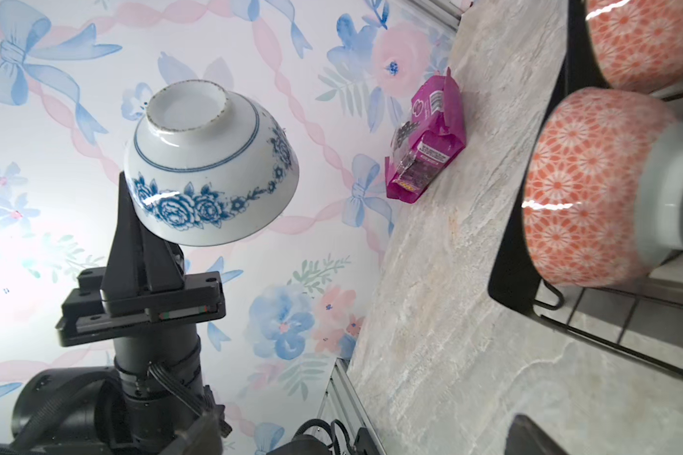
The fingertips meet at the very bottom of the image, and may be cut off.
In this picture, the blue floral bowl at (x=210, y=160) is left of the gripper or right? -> Left.
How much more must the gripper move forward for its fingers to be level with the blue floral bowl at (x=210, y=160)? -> 13.2 cm.
